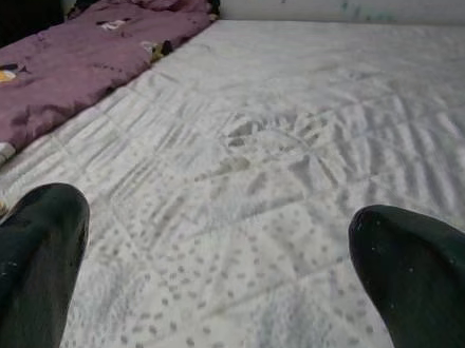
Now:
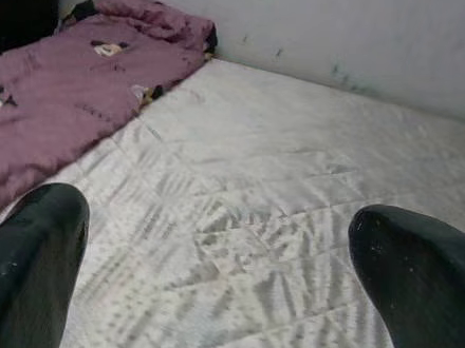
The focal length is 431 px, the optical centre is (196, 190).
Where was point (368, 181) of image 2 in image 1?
[397, 80]
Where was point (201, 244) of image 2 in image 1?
[228, 145]
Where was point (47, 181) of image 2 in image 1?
[66, 124]
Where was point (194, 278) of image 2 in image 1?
[225, 169]
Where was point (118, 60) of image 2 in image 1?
[125, 29]
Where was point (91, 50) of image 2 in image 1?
[97, 27]
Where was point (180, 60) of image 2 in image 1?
[185, 21]
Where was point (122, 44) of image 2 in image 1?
[126, 19]
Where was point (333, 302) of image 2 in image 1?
[376, 169]
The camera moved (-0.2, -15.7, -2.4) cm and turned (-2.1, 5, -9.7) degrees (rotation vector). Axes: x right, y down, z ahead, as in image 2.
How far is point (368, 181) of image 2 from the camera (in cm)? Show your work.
Same point in image 1: (397, 80)
Lens distortion: small
Corrected for the turn = (397, 80) rotated by (2.1, -5, 9.7) degrees = (371, 99)
Parallax in y = 99 − 181 = -82 px
Pixels from centre = 99 − 190 = -91 px
Depth = (focal length × move down − pixels from centre × move ahead) ÷ parallax = (431 × (-15.7) − (-91) × (-2.4)) ÷ (-82) = (-6766.7 − 218.4) ÷ (-82) = -6985.1 ÷ (-82) = 85.2 cm
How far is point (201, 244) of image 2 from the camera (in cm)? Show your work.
Same point in image 1: (228, 145)
Lens distortion: small
Corrected for the turn = (228, 145) rotated by (2.1, -5, 9.7) degrees = (199, 132)
Parallax in y = 132 − 244 = -112 px
Pixels from centre = 132 − 190 = -58 px
Depth = (focal length × move down − pixels from centre × move ahead) ÷ parallax = (431 × (-15.7) − (-58) × (-2.4)) ÷ (-112) = (-6766.7 − 139.2) ÷ (-112) = -6905.9 ÷ (-112) = 61.7 cm
